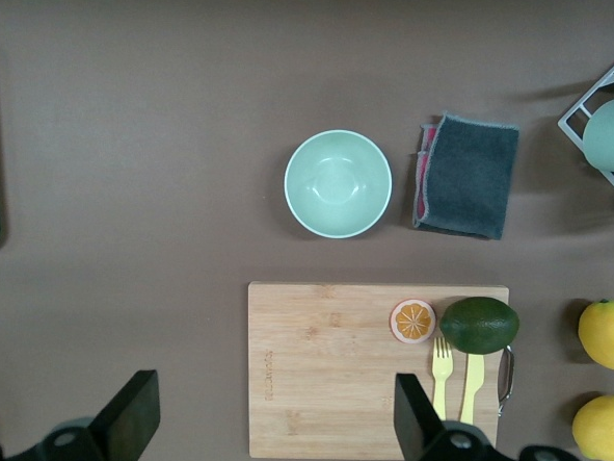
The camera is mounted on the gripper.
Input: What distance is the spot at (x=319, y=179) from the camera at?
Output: 19.1 inches
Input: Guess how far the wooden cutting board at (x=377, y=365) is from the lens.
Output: 20.2 inches
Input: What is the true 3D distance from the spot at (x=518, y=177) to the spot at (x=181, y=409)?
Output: 21.0 inches
